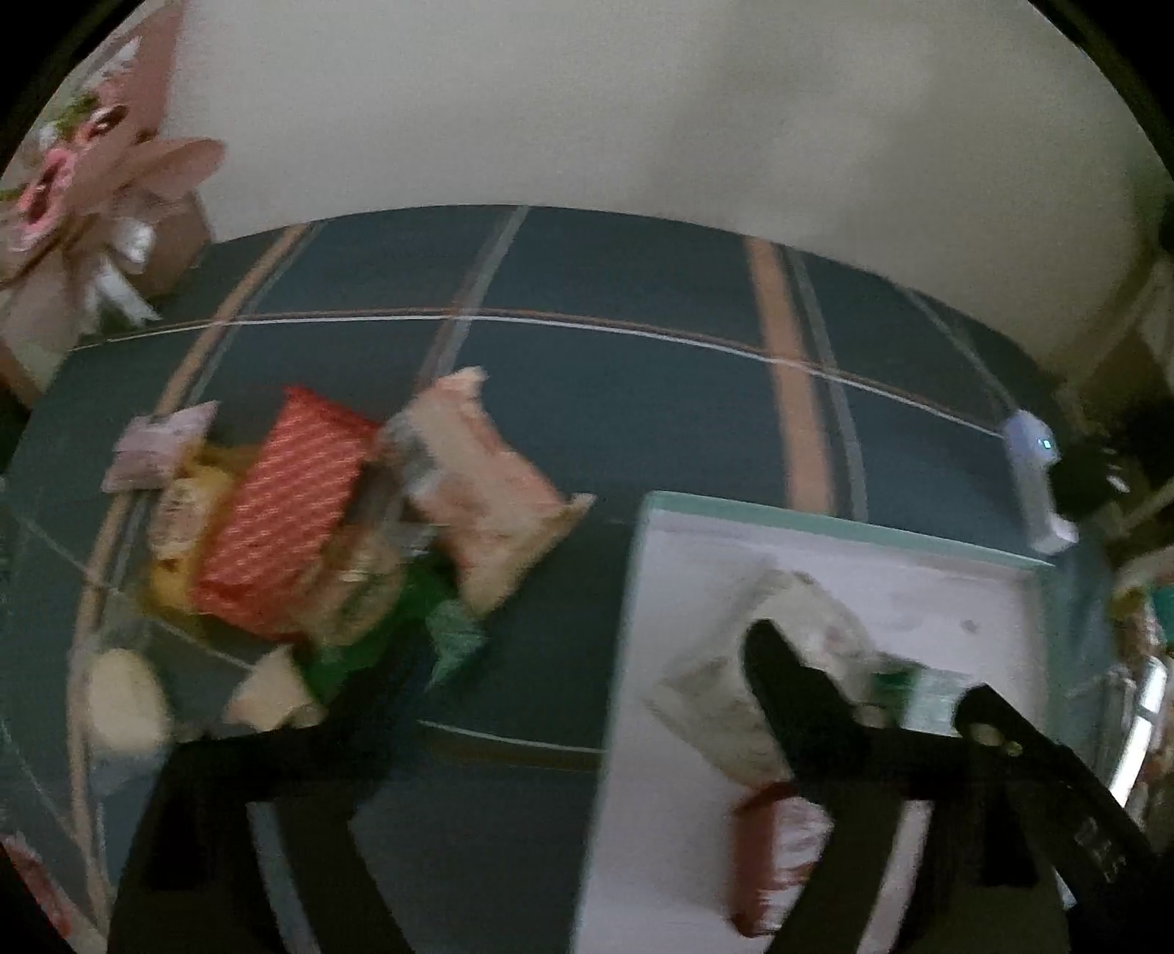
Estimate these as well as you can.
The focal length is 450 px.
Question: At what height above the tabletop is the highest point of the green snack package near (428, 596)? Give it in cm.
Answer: about 2.5cm

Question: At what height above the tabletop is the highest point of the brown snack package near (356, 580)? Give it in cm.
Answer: about 3.8cm

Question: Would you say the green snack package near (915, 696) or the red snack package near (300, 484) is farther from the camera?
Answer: the red snack package

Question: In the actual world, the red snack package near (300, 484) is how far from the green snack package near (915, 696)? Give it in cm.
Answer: about 29.6cm

